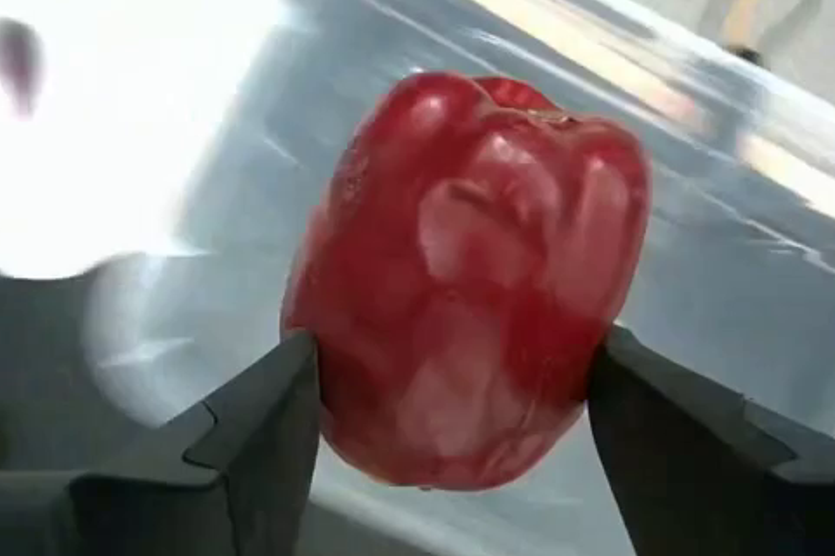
Prompt: Ignore everything else; how wide is the red pepper? Use inches. Leave out the unit.
Response: 2.3

Prompt: Work out how far the red pepper is from the camera's viewpoint. Use inches. Leave out the unit.
Response: 3.6

